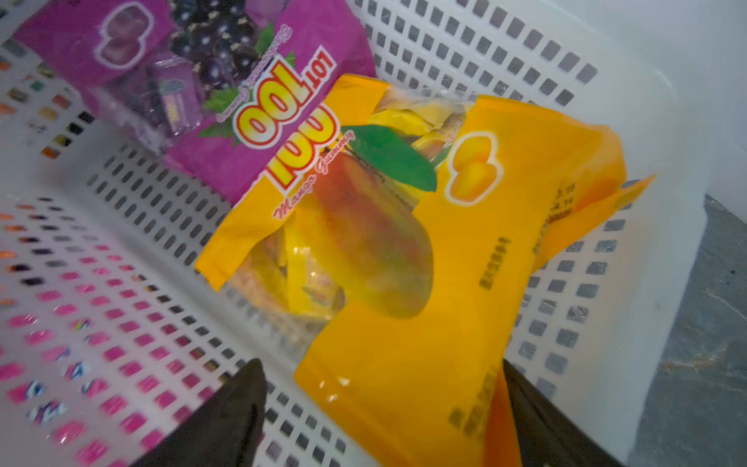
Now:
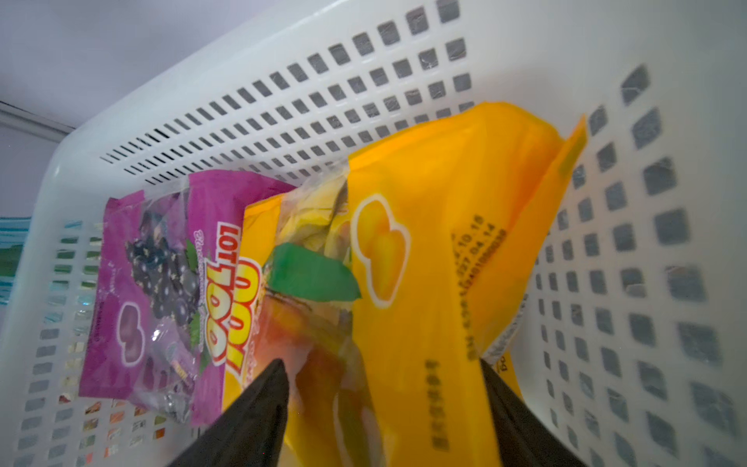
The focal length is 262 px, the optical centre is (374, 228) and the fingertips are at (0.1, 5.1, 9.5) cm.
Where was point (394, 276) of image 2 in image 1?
[475, 191]
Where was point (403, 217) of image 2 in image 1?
[504, 159]
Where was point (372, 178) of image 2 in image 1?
[493, 120]
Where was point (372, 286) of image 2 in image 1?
[450, 189]
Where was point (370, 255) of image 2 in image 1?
[459, 170]
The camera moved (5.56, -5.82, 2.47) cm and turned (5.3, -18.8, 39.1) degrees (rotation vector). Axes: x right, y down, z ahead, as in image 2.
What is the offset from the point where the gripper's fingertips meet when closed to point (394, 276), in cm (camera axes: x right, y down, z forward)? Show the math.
In image 1: (475, 191)
Lens distortion: small
Without the rotation = (475, 191) rotated by (-5.3, 18.8, -39.1) degrees = (532, 115)
Disparity in y = 115 − 276 = -161 px
Pixels from centre = 115 − 228 = -113 px
Depth = (focal length × move down − pixels from centre × move ahead) ÷ disparity = (262 × (-5.82) − (-113) × 2.47) ÷ (-161) = (-1524.84 − (-279.11)) ÷ (-161) = -1245.73 ÷ (-161) = 7.7 cm
Right of the camera = (x − centre x) × depth ÷ focal length = (394 − 374) × 7.7 ÷ 262 = 0.6 cm
Down from the camera = (y − centre y) × depth ÷ focal length = (276 − 228) × 7.7 ÷ 262 = 1.4 cm
Offset = (right, down, depth) − fingertips = (0.6, 1.4, 7.7) − (0.1, 5.1, 9.5) = (0.5, -3.7, -1.8) cm
Between the fingers? no
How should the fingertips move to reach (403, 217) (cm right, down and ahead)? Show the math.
In image 1: (504, 159)
Lens distortion: small
Without the rotation = (504, 159) rotated by (-5.3, 18.8, -39.1) degrees = (535, 64)
Disparity in y = 64 − 217 = -153 px
Pixels from centre = 64 − 228 = -164 px
Depth = (focal length × move down − pixels from centre × move ahead) ÷ disparity = (262 × (-5.82) − (-164) × 2.47) ÷ (-153) = (-1524.84 − (-405.08)) ÷ (-153) = -1119.76 ÷ (-153) = 7.3 cm
Right of the camera = (x − centre x) × depth ÷ focal length = (403 − 374) × 7.3 ÷ 262 = 0.8 cm
Down from the camera = (y − centre y) × depth ÷ focal length = (217 − 228) × 7.3 ÷ 262 = -0.3 cm
Offset = (right, down, depth) − fingertips = (0.8, -0.3, 7.3) − (0.1, 5.1, 9.5) = (0.7, -5.4, -2.2) cm
Between the fingers? no
